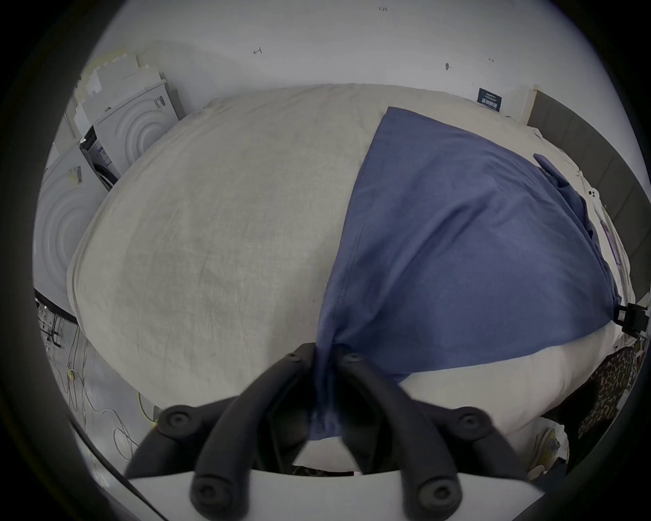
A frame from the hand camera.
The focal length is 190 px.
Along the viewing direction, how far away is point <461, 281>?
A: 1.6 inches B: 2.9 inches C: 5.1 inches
C
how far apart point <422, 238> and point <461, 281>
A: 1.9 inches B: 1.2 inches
A
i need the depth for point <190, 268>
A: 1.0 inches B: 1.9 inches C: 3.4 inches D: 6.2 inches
D
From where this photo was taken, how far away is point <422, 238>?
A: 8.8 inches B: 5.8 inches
B
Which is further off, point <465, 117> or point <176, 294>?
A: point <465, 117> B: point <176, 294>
A
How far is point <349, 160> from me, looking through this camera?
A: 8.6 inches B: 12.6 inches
A
